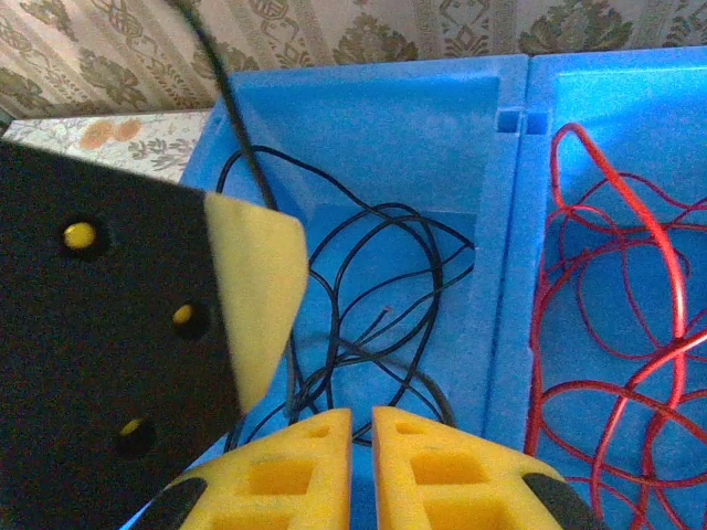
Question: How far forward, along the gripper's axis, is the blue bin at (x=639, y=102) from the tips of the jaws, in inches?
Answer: 4.5 inches

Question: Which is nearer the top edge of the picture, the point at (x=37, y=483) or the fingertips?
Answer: the fingertips

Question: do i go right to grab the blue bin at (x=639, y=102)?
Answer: yes

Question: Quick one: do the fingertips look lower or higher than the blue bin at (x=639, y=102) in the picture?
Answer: lower

